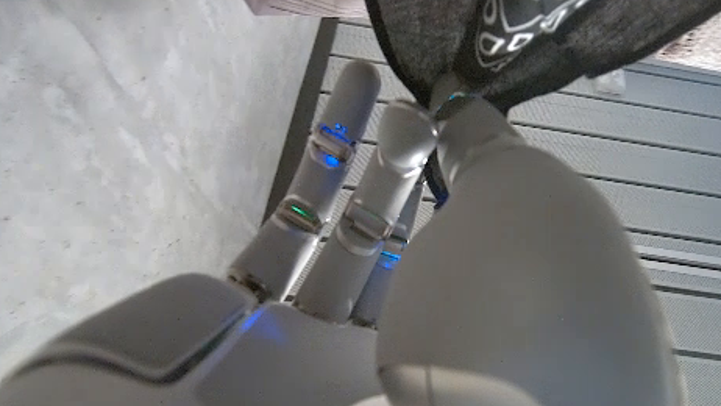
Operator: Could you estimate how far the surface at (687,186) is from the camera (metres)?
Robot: 1.235 m
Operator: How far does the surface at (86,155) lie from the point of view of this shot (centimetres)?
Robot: 56.9 cm
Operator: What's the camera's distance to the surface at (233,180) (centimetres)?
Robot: 100.4 cm
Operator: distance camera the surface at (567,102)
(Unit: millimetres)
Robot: 1442 mm
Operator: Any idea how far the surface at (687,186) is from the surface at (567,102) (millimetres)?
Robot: 568 mm
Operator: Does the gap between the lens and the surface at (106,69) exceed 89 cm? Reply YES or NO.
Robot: NO
